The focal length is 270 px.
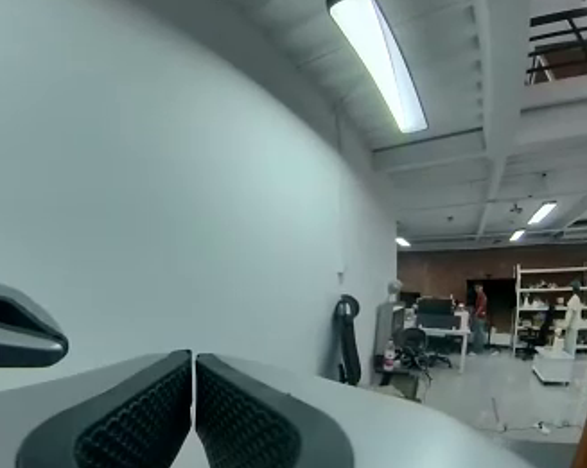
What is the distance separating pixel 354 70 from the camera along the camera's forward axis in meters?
1.743

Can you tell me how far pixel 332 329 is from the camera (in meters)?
1.864

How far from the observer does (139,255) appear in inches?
27.39

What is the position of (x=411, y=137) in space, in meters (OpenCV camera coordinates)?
(1.188, -0.906, 2.648)

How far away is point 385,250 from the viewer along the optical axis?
3086mm

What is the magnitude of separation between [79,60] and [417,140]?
290.1 centimetres

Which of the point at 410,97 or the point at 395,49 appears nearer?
the point at 395,49

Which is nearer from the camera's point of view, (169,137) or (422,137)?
(169,137)

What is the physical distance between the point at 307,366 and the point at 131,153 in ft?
4.836

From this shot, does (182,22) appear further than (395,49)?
No

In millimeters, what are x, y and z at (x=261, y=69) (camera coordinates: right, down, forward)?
(-121, -865, 1302)

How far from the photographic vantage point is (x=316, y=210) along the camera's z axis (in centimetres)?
168.4

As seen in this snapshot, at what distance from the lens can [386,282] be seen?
10.342 feet

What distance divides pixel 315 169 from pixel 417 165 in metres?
1.583

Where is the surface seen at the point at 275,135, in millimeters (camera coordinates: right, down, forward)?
(-73, -500, 1353)

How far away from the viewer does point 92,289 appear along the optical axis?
1.866 ft

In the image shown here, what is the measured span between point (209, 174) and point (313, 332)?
3.691 feet

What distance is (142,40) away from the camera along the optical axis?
70.5 centimetres

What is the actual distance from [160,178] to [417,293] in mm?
7170

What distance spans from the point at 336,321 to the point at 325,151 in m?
1.154

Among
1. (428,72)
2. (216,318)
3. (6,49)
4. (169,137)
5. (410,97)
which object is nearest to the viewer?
(6,49)

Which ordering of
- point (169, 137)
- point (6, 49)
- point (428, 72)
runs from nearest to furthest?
point (6, 49) < point (169, 137) < point (428, 72)

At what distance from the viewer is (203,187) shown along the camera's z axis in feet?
3.036
